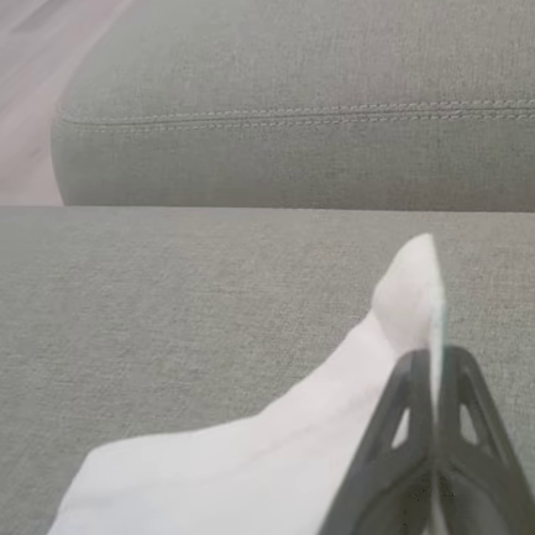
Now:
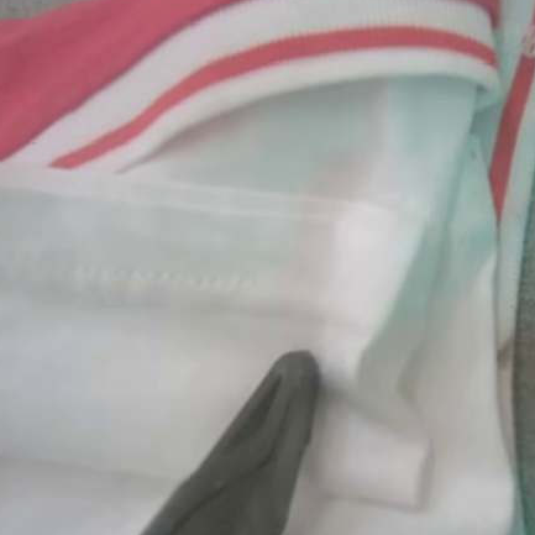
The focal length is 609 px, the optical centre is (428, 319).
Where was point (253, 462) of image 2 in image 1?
moved
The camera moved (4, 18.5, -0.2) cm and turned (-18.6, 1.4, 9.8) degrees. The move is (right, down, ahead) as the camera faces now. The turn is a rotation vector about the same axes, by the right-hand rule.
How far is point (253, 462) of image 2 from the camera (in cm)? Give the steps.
In image 1: it moved, so can't triangulate
Depth by eye ~ 8.2 cm
